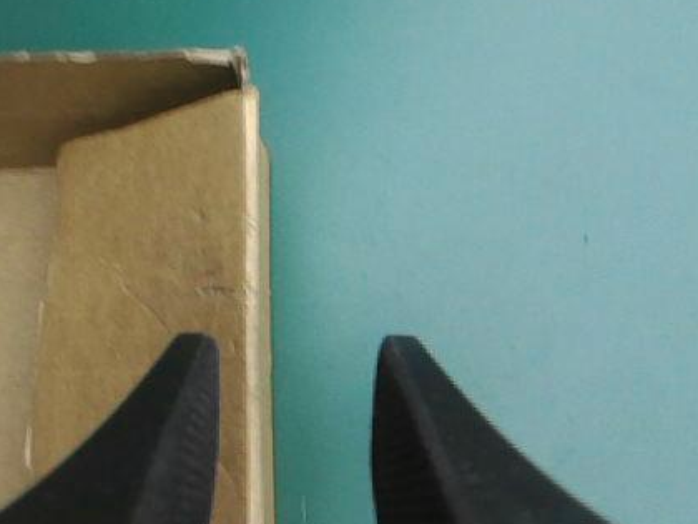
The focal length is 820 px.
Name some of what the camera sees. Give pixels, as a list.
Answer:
- box [155,200]

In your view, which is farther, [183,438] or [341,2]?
[341,2]

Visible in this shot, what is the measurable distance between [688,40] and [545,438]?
7.19 inches

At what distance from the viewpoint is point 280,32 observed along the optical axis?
379 mm

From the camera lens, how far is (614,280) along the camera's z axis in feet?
1.154

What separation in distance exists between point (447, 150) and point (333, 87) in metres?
0.060

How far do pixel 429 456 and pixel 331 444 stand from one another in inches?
10.21

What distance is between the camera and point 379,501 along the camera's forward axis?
0.118 metres

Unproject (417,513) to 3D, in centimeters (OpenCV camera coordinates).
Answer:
(0.7, 2.7, 9.4)

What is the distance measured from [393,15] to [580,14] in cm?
8.4

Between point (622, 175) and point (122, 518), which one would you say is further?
point (622, 175)

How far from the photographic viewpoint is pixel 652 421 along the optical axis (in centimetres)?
34.1

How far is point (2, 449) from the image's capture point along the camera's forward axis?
13.18 inches

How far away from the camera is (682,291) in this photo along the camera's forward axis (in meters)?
0.349

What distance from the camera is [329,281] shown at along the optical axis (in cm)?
35.7

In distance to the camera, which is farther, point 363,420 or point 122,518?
point 363,420

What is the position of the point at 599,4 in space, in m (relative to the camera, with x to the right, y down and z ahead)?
(0.113, -0.117, 0.374)

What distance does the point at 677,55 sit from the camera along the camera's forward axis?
0.367 meters
